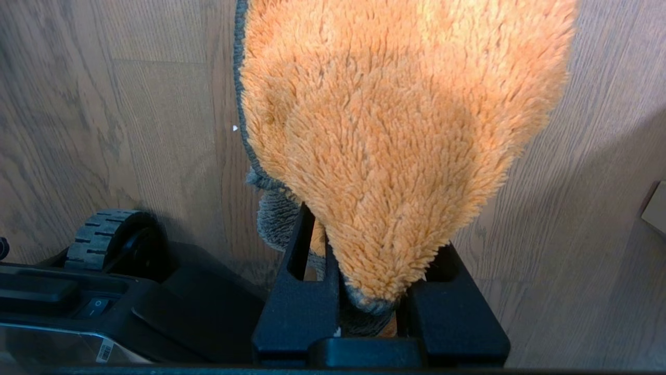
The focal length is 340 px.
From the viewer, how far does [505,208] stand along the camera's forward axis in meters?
0.453

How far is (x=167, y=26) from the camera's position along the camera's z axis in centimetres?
40.2

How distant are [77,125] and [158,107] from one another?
0.429 feet

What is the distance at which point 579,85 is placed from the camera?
37.8cm

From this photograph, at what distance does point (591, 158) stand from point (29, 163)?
0.791m

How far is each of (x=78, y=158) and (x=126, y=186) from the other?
77 mm

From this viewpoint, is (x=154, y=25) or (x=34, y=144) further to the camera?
(x=34, y=144)

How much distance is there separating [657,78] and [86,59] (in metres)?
0.690

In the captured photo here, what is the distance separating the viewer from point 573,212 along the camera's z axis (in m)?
0.451

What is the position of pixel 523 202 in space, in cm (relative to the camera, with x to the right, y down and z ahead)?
(25.6, 1.8, 44.7)

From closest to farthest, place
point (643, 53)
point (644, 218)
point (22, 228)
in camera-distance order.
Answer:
1. point (643, 53)
2. point (644, 218)
3. point (22, 228)

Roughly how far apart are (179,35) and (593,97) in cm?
49.8

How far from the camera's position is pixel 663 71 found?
0.368 m

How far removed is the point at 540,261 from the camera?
1.601 feet

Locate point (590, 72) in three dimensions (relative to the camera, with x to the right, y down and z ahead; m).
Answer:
(0.291, -0.132, 0.372)

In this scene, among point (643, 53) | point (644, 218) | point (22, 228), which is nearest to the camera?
point (643, 53)

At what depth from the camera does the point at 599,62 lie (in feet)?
1.203

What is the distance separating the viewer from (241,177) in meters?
0.483

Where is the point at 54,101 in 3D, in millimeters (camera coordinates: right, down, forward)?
(-385, -121, 458)

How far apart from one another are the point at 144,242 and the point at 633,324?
2.562ft

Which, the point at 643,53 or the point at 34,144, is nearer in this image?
the point at 643,53

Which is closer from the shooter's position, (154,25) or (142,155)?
(154,25)

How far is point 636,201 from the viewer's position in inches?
17.34
